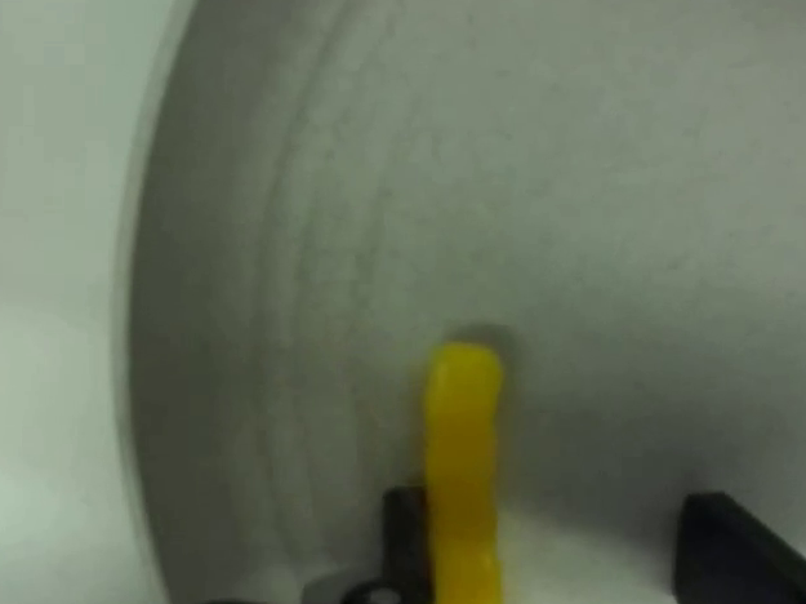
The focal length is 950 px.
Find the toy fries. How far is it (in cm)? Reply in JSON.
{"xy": [463, 478], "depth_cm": 16.0}
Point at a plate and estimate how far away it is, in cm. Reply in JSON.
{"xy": [775, 218], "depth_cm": 15.9}
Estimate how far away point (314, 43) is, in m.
0.147
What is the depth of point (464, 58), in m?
0.154
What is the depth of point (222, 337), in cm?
15.0
